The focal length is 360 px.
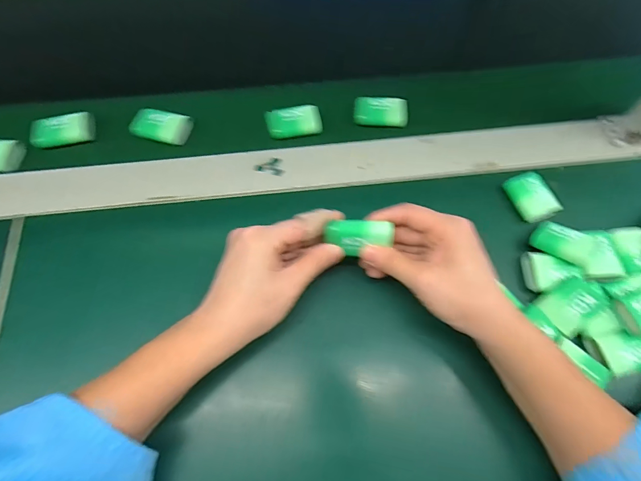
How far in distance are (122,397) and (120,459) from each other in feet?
0.123

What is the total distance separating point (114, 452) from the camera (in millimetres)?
220

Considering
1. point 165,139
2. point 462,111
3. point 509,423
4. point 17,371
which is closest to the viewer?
point 509,423

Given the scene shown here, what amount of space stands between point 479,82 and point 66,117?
48.4 centimetres

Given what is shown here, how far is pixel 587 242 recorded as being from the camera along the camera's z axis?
12.46 inches

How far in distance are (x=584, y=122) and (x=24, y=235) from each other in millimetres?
595

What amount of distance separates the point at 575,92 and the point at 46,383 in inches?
24.49

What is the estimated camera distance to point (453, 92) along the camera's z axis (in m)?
0.479

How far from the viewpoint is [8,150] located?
36.4 centimetres

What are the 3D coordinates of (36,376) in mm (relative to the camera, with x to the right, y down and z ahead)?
(-258, 124, 324)

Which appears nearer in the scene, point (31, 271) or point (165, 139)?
point (31, 271)

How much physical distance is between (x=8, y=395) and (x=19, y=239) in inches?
5.43

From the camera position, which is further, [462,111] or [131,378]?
[462,111]

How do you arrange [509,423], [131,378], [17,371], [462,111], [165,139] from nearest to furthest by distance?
[131,378] → [509,423] → [17,371] → [165,139] → [462,111]

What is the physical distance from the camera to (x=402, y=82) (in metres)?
0.498

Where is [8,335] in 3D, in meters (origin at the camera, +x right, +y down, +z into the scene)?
(-0.267, 0.081, 0.307)

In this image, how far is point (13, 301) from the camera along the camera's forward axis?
31.4 centimetres

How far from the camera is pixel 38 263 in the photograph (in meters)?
0.328

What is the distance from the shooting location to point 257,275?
243 millimetres

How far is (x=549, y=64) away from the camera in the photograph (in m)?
0.412

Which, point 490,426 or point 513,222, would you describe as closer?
point 490,426

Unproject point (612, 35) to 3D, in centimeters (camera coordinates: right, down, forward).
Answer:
(29.6, -20.8, 36.2)

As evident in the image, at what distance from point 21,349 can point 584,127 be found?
608 mm
